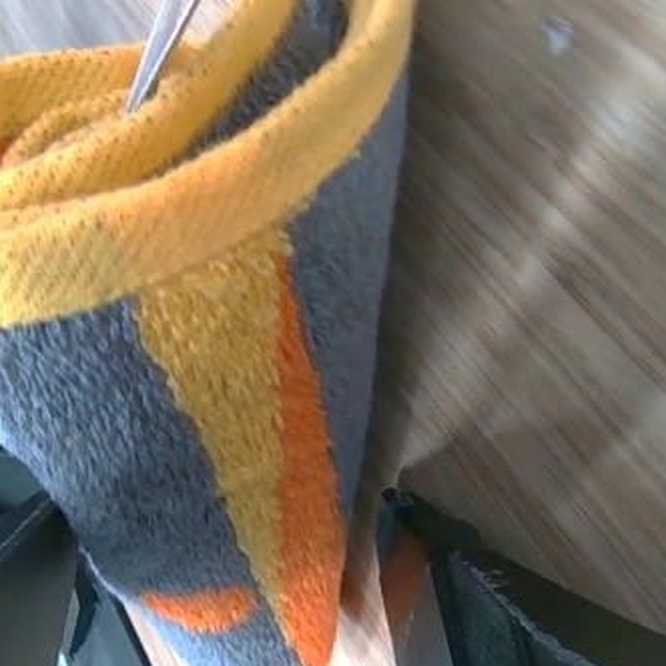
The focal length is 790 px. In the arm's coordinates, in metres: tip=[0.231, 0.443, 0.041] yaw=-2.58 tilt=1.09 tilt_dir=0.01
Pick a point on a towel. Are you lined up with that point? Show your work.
Towel: at (141, 291)
Where the gripper would land if lowered vertically: (346, 475)
Gap right in the image ≈ 0.030 m, after correcting for the viewing angle (in raw pixels, the point is left of the landing spot)
Gap up in the image ≈ 0.052 m
Image right, in the arm's axes = (cos(yaw), sin(yaw)) = (cos(-2.58), sin(-2.58)) = (-0.846, -0.533)
Image up, in the arm's axes = (-sin(yaw), cos(yaw)) = (0.533, -0.846)
Move = gap right · image right + gap up · image up = 0.030 · (-0.846, -0.533) + 0.052 · (0.533, -0.846) = (0.002, -0.060) m
Target = tip + move = (0.231, 0.443) + (0.002, -0.060) = (0.233, 0.383) m
Distance to move = √(0.002² + (-0.060)²) = 0.060 m
Lined up (within 0.02 m)? 0.060 ≥ 0.02, so no
